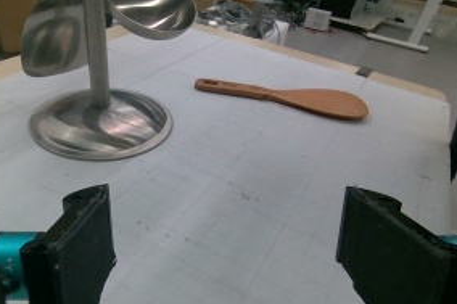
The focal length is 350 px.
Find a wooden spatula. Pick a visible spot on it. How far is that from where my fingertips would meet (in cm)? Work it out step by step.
Where the fingertips would meet: pixel (221, 214), depth ≈ 11.4 cm
Wooden spatula: pixel (335, 103), depth ≈ 44.6 cm
Ahead = object depth - fingertip depth = 44.6 - 11.4 = 33.2 cm
Right of the fingertips ≈ 17.5 cm
Down from the fingertips ≈ -12.0 cm
Straight-line distance = √(ahead² + right² + down²) = √(33.2² + 17.5² + (-12.0)²) = 39.4 cm
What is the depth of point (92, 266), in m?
0.084
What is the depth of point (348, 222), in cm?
10.7
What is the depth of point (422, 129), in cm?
43.5
